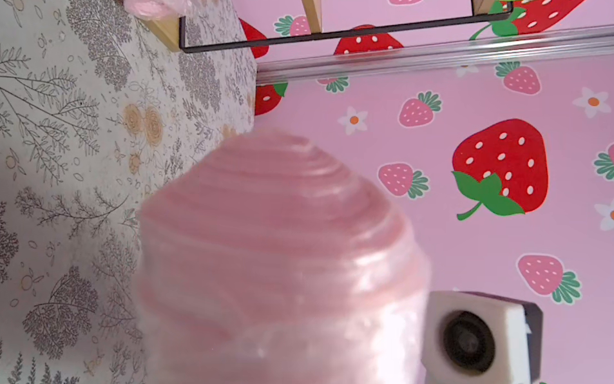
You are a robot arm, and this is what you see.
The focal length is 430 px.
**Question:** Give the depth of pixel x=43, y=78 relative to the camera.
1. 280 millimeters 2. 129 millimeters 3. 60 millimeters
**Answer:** 1

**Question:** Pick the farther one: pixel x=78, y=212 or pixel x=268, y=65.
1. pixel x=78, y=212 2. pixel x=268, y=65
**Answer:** 2

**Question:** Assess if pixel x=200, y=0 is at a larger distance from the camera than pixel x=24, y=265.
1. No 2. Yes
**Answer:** 2

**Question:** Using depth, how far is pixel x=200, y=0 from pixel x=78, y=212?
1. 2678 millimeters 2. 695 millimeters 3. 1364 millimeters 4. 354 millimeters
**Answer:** 4

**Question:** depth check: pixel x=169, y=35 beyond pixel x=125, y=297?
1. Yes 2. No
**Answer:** 1

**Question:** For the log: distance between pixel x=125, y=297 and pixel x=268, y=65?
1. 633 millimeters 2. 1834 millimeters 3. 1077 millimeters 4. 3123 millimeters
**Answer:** 1

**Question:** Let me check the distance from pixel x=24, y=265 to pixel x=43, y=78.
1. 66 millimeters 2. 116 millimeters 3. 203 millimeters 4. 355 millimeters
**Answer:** 2

